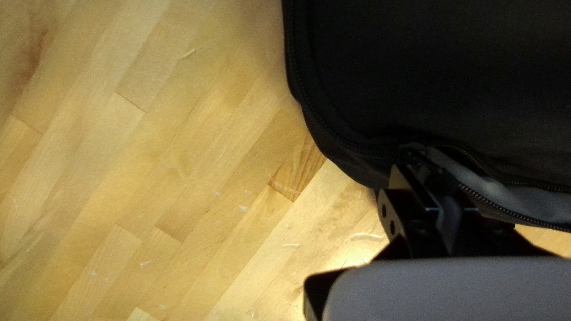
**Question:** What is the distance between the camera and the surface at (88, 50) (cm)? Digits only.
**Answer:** 25

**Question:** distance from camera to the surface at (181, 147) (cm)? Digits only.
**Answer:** 27

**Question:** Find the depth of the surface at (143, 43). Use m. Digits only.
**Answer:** 0.25

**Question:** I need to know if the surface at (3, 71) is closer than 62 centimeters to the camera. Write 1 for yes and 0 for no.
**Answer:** 1

